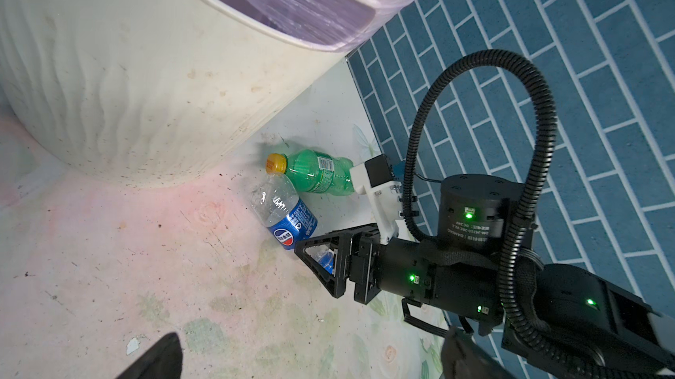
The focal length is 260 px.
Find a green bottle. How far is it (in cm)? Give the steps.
Pixel: (319, 172)
Endpoints: (310, 192), (314, 151)
Span in pixels = sqrt((314 - 310)**2 + (192 - 151)**2) = 41 px
Actual span ~ 5.8 cm
Depth = focal length * actual span / span in pixels = 260 * 5.8 / 41 = 36.8 cm
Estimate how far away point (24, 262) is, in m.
0.219
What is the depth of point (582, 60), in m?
0.433
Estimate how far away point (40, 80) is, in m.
0.154
